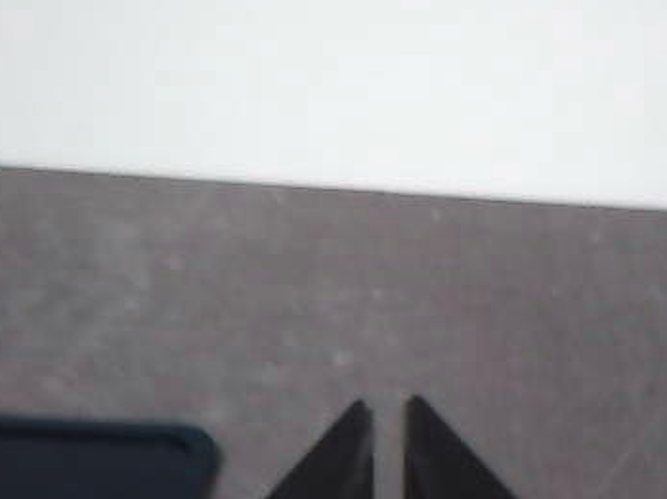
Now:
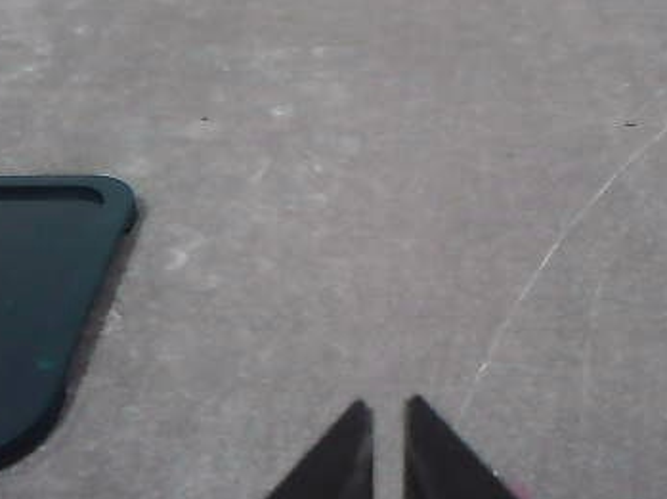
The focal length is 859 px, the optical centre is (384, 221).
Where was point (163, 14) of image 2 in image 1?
[244, 249]
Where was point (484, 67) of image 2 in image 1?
[522, 320]
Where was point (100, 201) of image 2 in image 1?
[184, 449]
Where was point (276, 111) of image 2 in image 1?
[338, 358]
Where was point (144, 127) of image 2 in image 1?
[225, 369]
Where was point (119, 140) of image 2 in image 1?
[203, 383]
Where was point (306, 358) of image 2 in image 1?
out of view
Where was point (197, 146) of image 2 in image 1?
[269, 392]
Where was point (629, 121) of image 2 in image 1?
[649, 387]
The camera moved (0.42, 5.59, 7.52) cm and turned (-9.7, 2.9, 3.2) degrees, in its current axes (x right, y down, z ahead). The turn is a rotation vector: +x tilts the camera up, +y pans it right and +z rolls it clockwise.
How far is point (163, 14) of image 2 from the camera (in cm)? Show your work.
In image 1: (244, 249)
Lens distortion: small
Corrected for the turn = (244, 249) rotated by (9.7, -2.9, -3.2) degrees = (195, 112)
Shift in y = 112 - 14 = 98 px
Pixels from centre = 112 - 221 = -109 px
Depth = (focal length * move down - pixels from centre * move ahead) / shift = (859 * 5.59 - (-109) * 7.52) / 98 = (4801.81 - (-819.68)) / 98 = 5621.49 / 98 = 57.4 cm
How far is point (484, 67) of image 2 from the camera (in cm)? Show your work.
In image 1: (522, 320)
Lens distortion: small
Corrected for the turn = (522, 320) rotated by (9.7, -2.9, -3.2) degrees = (478, 167)
Shift in y = 167 - 67 = 100 px
Pixels from centre = 167 - 221 = -54 px
Depth = (focal length * move down - pixels from centre * move ahead) / shift = (859 * 5.59 - (-54) * 7.52) / 100 = (4801.81 - (-406.08)) / 100 = 5207.89 / 100 = 52.1 cm
